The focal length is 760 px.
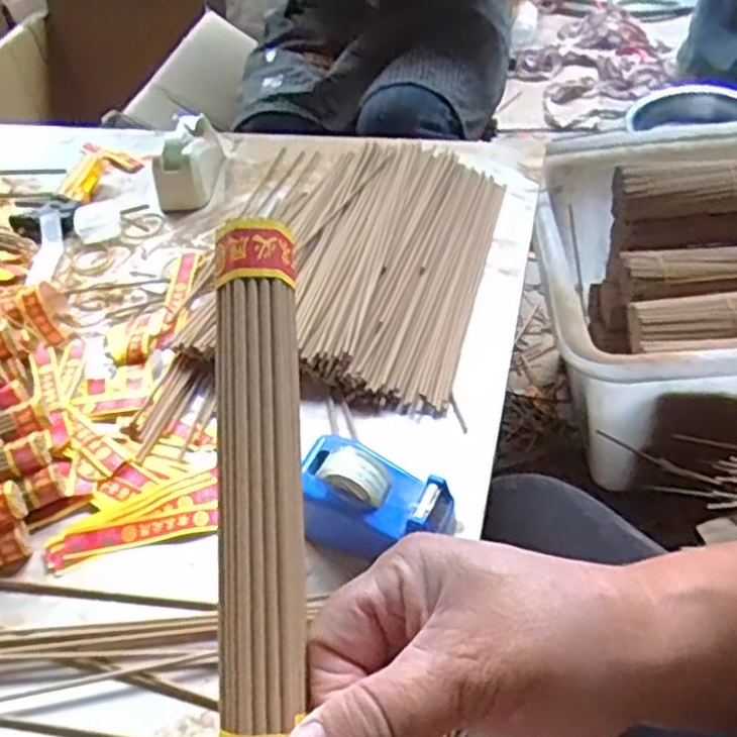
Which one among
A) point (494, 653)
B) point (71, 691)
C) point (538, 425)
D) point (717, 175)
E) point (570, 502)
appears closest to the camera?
point (494, 653)

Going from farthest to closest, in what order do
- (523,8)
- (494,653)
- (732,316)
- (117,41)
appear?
(523,8) > (117,41) > (732,316) > (494,653)

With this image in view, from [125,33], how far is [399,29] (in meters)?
0.562

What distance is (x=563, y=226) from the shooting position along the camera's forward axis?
41.09 inches

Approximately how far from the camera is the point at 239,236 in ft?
0.816

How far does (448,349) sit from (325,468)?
18.4cm

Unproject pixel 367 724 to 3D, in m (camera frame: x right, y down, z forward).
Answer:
(0.000, 0.093, 0.197)

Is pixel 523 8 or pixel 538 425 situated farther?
pixel 523 8

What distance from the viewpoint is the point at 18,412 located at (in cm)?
54.8

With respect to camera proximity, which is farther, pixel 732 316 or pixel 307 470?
pixel 732 316

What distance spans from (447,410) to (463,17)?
2.558ft

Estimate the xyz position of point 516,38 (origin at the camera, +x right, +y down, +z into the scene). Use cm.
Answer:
(37.2, -83.0, 190.8)

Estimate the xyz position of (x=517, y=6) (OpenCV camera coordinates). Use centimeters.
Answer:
(39.0, -94.7, 198.3)

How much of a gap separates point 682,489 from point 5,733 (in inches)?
23.86

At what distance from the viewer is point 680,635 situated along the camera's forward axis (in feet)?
0.711

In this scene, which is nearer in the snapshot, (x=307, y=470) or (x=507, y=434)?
(x=307, y=470)

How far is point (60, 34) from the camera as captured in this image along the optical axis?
139.6cm

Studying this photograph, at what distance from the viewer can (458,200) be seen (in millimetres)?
748

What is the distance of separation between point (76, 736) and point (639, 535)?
377mm

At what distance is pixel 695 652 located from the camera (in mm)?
216

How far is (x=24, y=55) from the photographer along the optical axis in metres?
1.274

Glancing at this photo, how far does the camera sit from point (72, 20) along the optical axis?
1.372 metres

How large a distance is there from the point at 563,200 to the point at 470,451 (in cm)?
61.1
